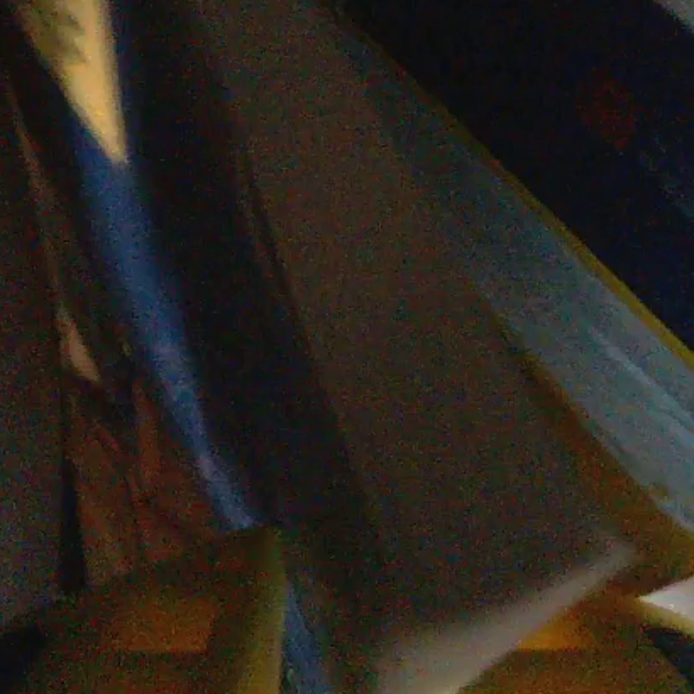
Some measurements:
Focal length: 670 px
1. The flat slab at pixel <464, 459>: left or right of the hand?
right
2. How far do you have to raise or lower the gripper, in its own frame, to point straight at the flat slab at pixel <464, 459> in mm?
up by 32 millimeters
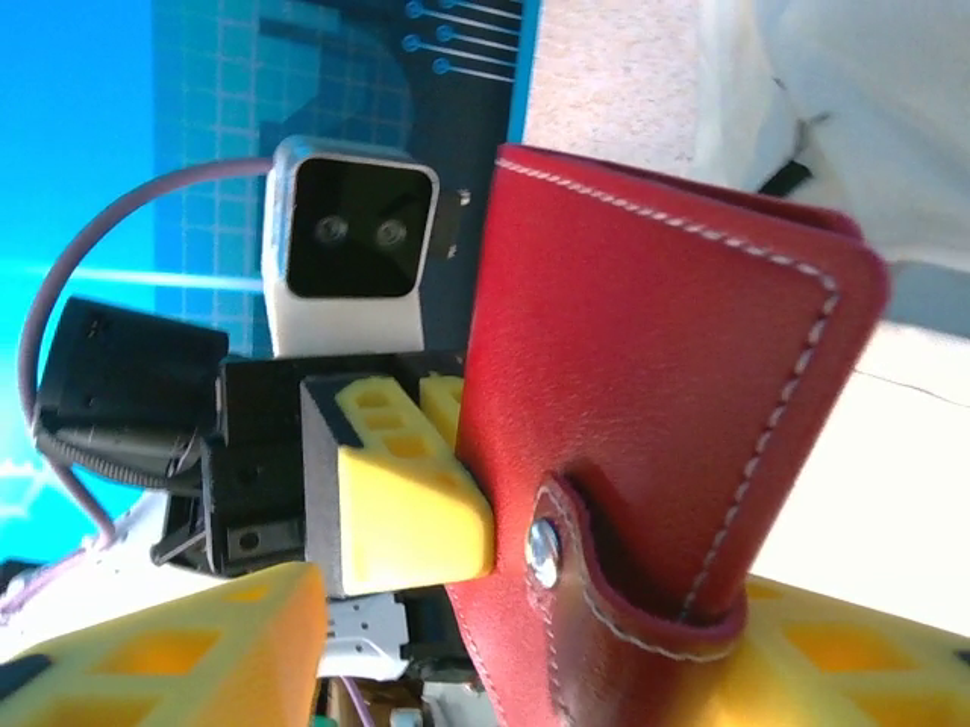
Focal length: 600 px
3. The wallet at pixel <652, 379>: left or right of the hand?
right
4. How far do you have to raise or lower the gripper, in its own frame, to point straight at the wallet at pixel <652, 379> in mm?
up by 41 millimeters
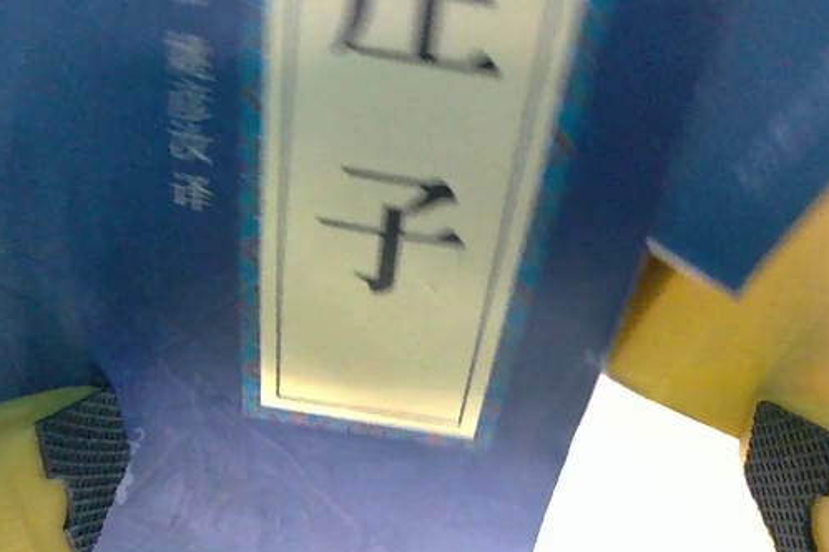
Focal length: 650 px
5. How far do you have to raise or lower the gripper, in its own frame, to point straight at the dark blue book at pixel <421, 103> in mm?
up by 49 millimeters
